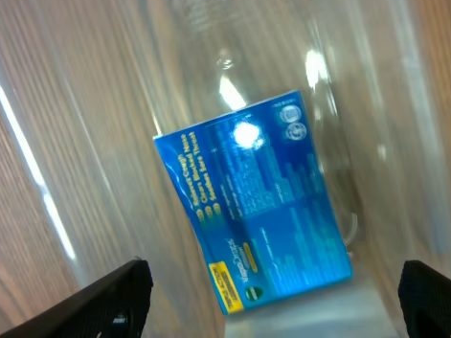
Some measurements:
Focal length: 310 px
### If you want to line up with the container near (115, 68), is it a left or a right move?
Confirmed: left.

### Operator here: in the gripper camera, should I jog up or down to aim at the container near (115, 68)?
Move up in the image.

### What's the distance from my viewpoint to the container near (115, 68)?
The container near (115, 68) sits about 19.4 cm away.

